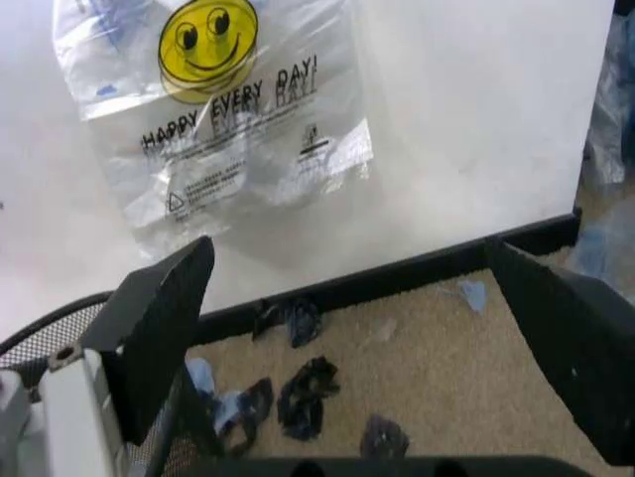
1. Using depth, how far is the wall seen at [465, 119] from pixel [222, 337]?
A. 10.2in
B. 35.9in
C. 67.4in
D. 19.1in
D. 19.1in
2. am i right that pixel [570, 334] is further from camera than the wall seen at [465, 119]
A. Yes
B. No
B. No
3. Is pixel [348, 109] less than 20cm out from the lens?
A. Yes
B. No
B. No
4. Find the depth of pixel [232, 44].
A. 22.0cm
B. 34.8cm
B. 34.8cm
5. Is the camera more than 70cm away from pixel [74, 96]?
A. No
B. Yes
A. No
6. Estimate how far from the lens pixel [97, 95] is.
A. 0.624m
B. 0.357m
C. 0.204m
B. 0.357m
